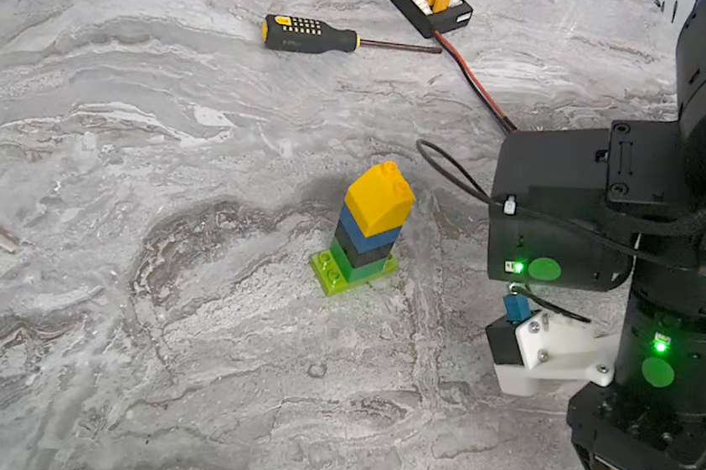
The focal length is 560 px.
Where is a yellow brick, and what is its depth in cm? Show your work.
Location: (381, 193)
Endpoints: (351, 214), (408, 185)
Size in pixels = sqrt((408 - 351)^2 + (214 - 185)^2) = 64 px
Actual size ≈ 4.2 cm
Distance from the camera = focal length * actual size / size in pixels = 560 * 4.2 / 64 = 36.8 cm
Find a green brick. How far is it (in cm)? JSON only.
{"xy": [325, 266], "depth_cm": 42.9}
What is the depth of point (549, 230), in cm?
27.5
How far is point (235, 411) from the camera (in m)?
0.372
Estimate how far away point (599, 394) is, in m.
0.314
